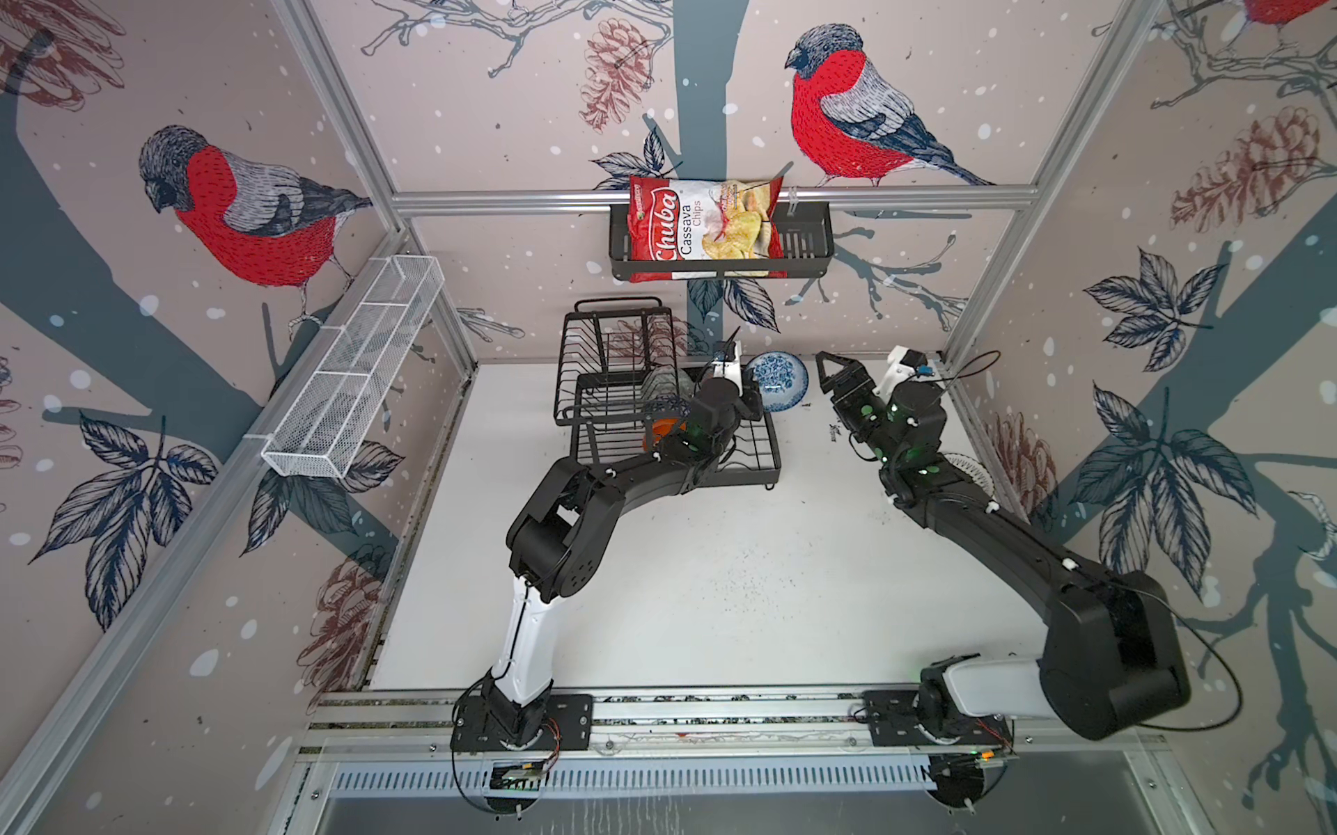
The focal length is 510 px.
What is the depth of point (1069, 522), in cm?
90.8
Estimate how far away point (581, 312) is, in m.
0.987
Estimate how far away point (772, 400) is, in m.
0.936
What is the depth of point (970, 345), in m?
1.228
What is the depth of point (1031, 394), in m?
1.117
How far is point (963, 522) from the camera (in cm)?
56.5
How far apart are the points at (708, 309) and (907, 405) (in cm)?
65.5
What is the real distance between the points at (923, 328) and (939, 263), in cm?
18.1
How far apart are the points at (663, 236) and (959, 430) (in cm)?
76.7
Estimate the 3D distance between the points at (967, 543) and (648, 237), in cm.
68.8
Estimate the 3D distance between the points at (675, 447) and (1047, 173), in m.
0.849
